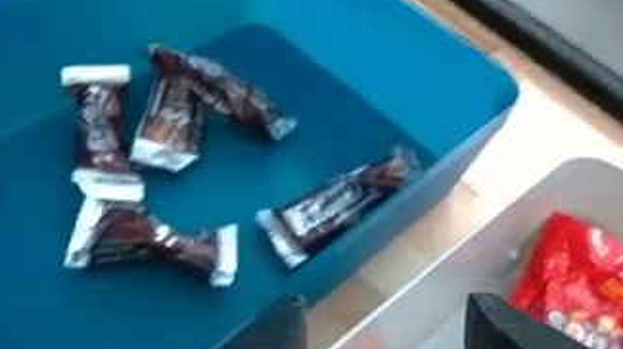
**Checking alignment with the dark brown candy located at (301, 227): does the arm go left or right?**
Left

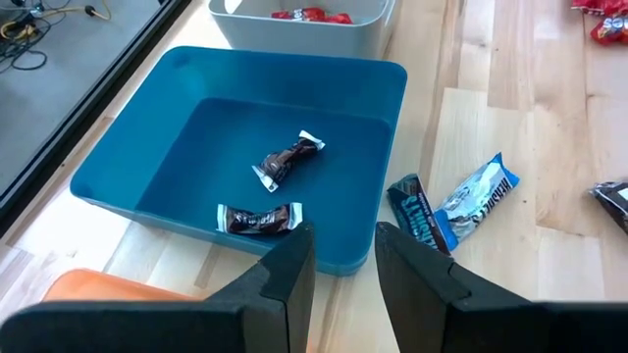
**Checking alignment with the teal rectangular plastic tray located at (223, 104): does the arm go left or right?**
Left

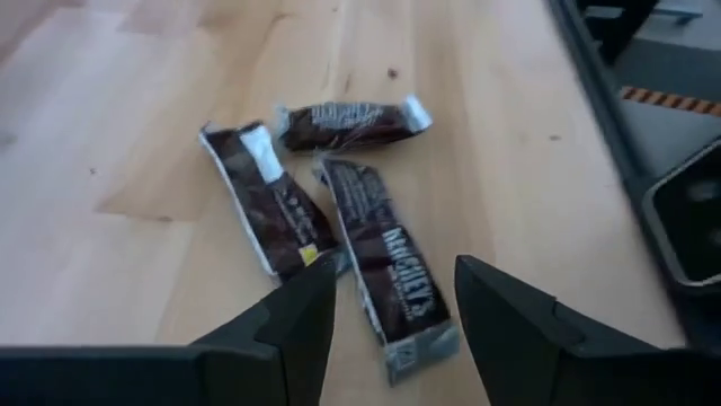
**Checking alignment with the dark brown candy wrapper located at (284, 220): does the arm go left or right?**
Left

